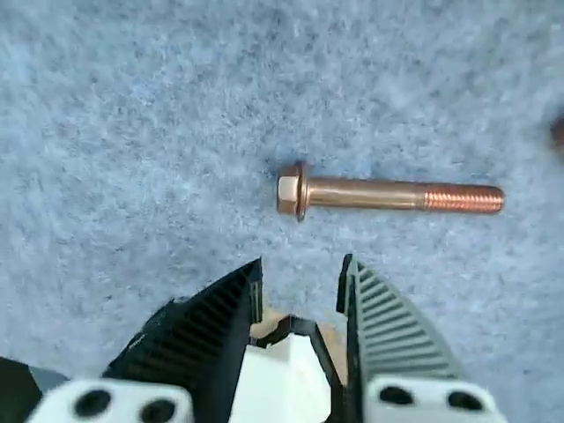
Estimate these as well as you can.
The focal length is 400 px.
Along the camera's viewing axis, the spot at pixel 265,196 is 14.1 centimeters out.
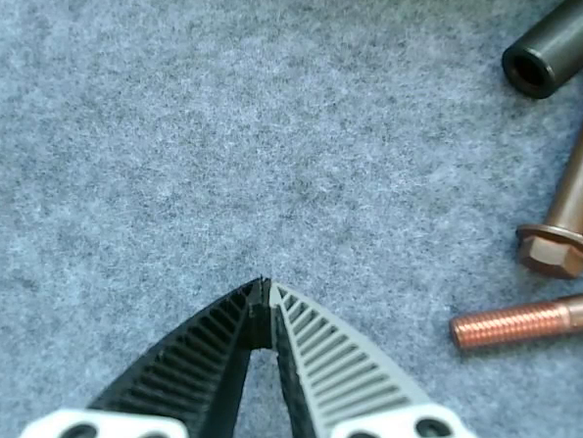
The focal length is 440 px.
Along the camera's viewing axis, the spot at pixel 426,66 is 13.0 centimeters out.
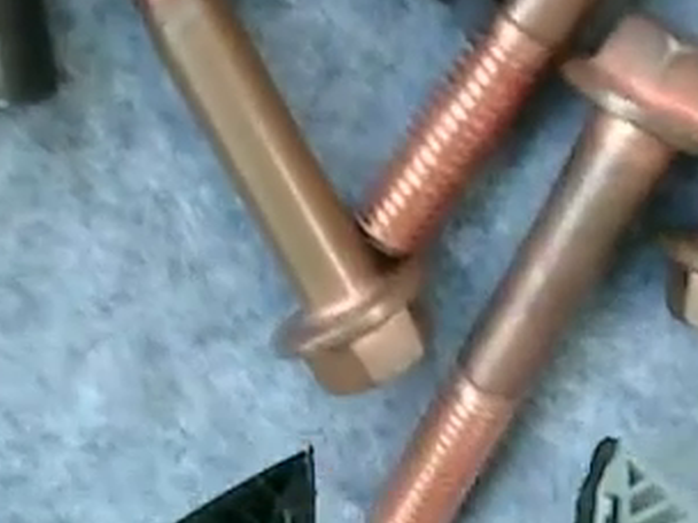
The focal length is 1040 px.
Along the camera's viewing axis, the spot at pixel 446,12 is 11.5 centimeters out.
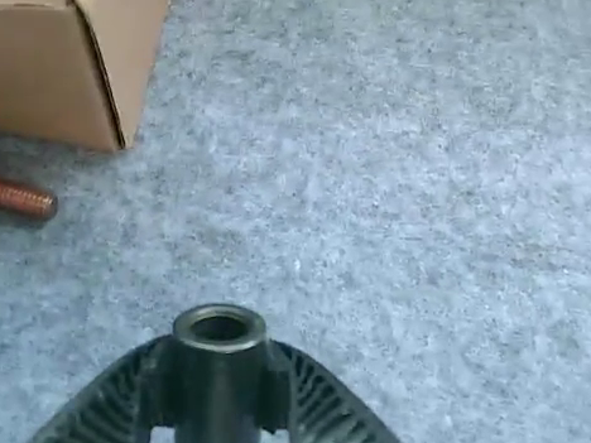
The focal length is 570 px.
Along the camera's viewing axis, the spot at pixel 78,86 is 15.0 centimeters out.
